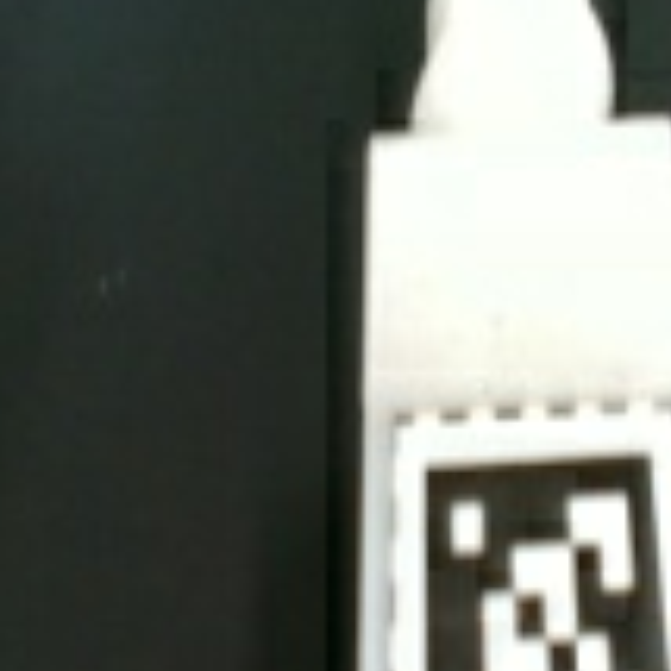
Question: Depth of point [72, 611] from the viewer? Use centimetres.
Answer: I'd say 12.5 cm.

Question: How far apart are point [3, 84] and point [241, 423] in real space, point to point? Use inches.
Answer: Close to 2.2 in.

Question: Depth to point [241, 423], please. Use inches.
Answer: I'd estimate 5.2 in.

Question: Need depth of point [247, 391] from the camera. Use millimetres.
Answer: The camera is 133 mm from point [247, 391].

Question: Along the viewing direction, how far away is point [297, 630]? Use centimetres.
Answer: Estimated at 11.8 cm.

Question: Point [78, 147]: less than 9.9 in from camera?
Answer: Yes

